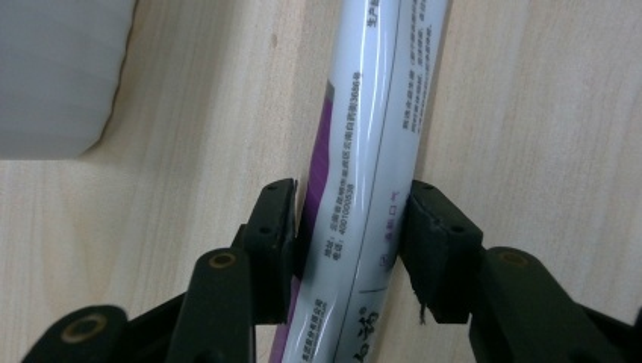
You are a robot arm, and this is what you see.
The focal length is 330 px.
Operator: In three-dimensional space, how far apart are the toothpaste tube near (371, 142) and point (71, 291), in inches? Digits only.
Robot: 5.3
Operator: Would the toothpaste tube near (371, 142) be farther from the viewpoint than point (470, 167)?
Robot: no
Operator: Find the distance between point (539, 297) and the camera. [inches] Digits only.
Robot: 2.2
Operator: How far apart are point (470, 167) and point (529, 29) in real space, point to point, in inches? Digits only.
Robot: 1.9
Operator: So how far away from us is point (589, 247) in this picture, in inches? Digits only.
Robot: 4.1
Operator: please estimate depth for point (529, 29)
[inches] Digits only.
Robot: 4.1
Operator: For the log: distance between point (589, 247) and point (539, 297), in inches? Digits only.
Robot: 2.7
